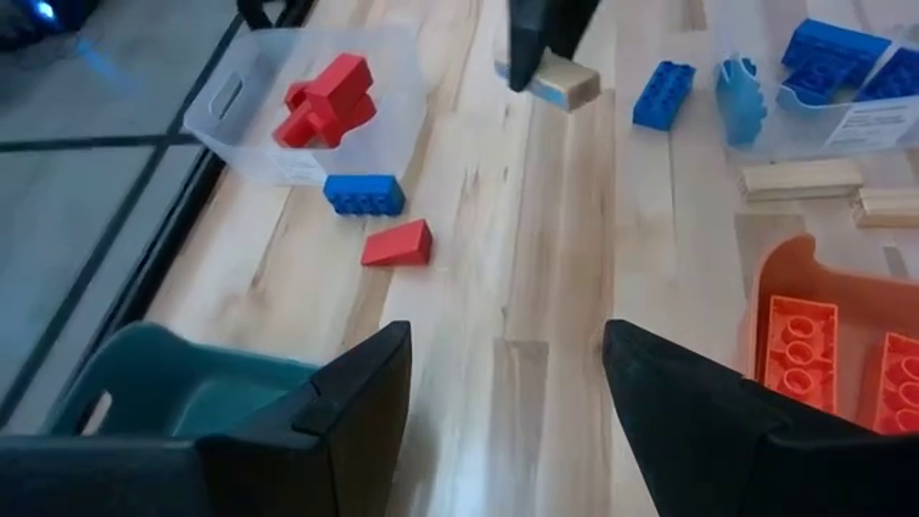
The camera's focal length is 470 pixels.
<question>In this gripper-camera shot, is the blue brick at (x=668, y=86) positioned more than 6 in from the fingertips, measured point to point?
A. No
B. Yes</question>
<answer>B</answer>
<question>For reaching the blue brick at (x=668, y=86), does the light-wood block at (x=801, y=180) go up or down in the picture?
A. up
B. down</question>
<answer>A</answer>
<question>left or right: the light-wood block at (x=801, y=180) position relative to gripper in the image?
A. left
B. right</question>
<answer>B</answer>
